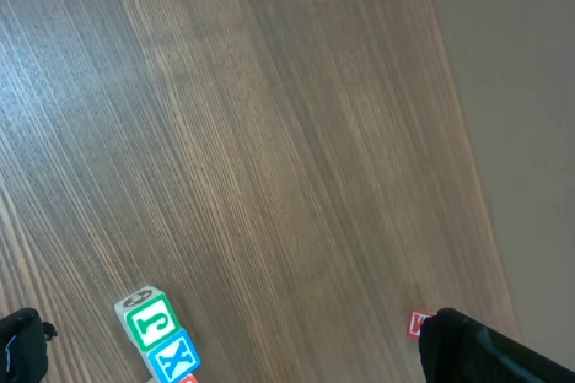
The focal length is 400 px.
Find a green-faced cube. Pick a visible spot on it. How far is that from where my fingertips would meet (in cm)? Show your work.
Where the fingertips would meet: pixel (236, 330), depth ≈ 9.5 cm
Green-faced cube: pixel (145, 312), depth ≈ 25.8 cm
Forward = object depth − fingertip depth = 25.8 − 9.5 = 16.3 cm
Right of the fingertips ≈ -6.0 cm
Down from the fingertips ≈ 4.6 cm
Straight-line distance = √(forward² + right² + down²) = √(16.3² + (-6.0)² + 4.6²) = 18.0 cm
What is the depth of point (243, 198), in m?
0.33
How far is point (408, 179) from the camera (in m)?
0.44
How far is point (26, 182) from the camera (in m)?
0.25
